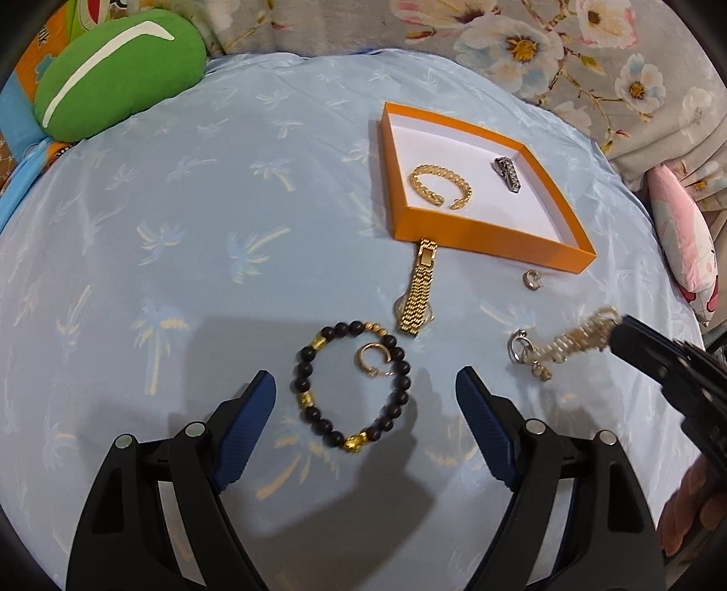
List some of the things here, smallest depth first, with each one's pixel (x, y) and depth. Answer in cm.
- black bead bracelet: [387, 343]; 15.0 cm
- gold wristwatch: [416, 312]; 16.3 cm
- small silver ring: [520, 336]; 17.3 cm
- small silver ring: [532, 279]; 20.5 cm
- orange box: [536, 225]; 25.1 cm
- silver hair clip: [504, 166]; 28.1 cm

